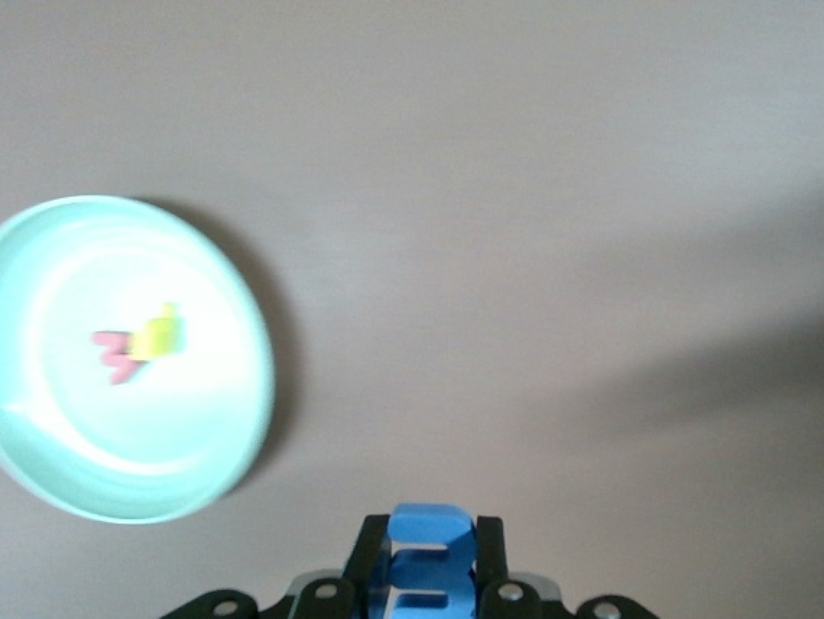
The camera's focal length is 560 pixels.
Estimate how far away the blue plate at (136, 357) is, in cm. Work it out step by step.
Physical size ≈ 19.6 cm
Edges: (136, 201), (136, 522)
Size in pixels = 522 - 201 = 321 px
Depth = focal length * physical size / size in pixels = 560 * 19.6 / 321 = 34.2 cm
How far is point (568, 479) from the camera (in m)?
0.341
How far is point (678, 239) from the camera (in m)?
0.311
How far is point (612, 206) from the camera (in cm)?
31.1
